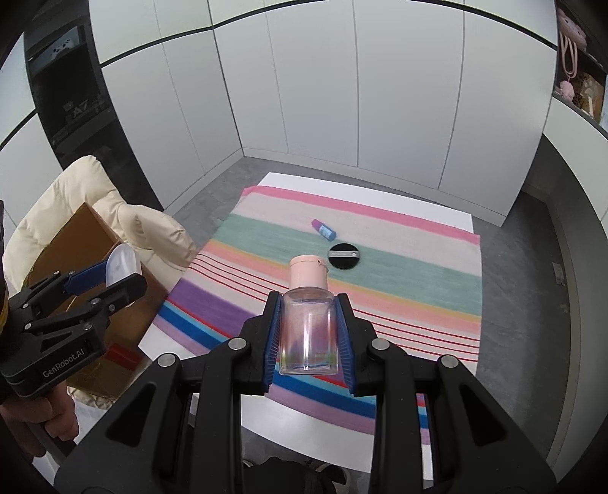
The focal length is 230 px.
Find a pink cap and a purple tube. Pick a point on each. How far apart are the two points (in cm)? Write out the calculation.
Pink cap: pixel (307, 269), depth: about 11.6 cm
Purple tube: pixel (317, 225), depth: about 45.8 cm
Difference in the image plane: about 4.9 cm
Depth difference = 45.8 - 11.6 = 34.2 cm
Distance = sqrt(difference in the image plane^2 + depth difference^2) = sqrt(4.9^2 + 34.2^2) = 34.5 cm
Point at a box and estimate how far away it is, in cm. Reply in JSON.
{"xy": [129, 326], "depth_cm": 31.5}
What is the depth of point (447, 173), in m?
0.98
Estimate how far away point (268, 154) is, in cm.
154.7
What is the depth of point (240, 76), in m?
1.15
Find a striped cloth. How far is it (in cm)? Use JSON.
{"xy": [414, 282], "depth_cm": 36.6}
